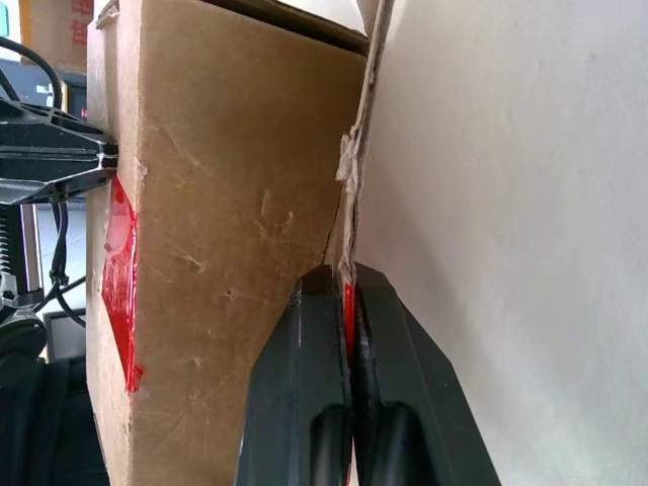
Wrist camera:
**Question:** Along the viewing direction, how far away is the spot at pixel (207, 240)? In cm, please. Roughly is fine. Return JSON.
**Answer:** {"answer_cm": 9}

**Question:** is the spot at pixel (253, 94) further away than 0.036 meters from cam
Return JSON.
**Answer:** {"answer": true}

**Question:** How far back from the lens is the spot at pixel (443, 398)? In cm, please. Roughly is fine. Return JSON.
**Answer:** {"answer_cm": 6}

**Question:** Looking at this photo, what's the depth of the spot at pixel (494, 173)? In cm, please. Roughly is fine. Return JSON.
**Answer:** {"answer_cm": 10}

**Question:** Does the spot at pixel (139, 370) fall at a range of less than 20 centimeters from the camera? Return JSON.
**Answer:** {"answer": true}

